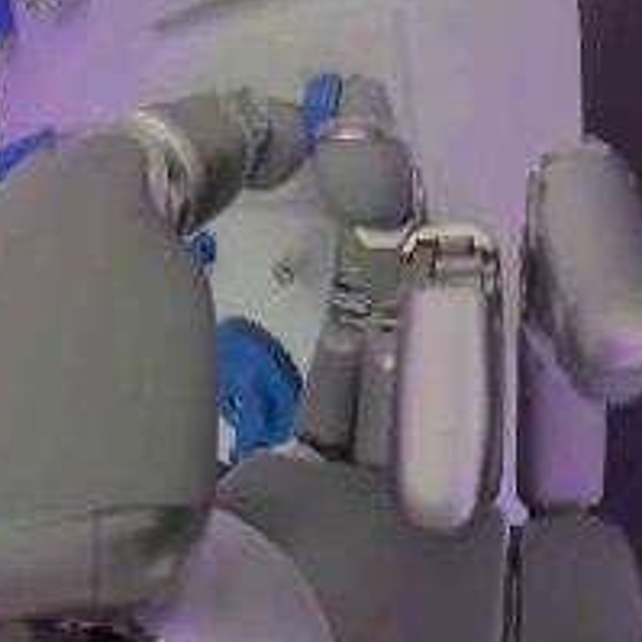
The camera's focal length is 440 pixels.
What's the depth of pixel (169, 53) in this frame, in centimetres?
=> 16.1 centimetres
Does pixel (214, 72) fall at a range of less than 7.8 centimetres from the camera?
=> No
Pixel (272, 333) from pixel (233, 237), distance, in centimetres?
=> 4.9 centimetres
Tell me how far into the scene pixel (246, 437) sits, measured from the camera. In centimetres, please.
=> 25.2 centimetres
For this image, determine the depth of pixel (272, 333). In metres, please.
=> 0.231 metres
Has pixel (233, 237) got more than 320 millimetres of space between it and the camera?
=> No
